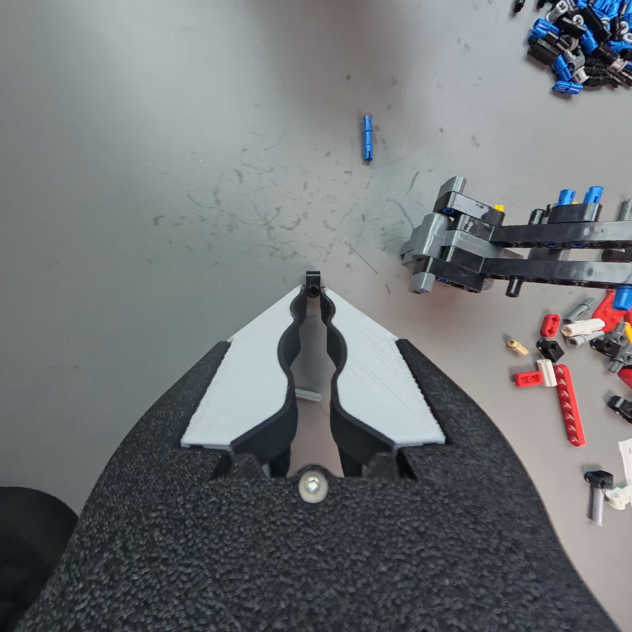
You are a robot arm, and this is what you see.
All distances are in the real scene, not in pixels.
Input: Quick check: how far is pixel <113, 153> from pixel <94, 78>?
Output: 3.9 cm
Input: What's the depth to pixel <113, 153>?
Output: 14.0 cm
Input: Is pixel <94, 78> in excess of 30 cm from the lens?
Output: No
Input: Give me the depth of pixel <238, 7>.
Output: 14.5 cm
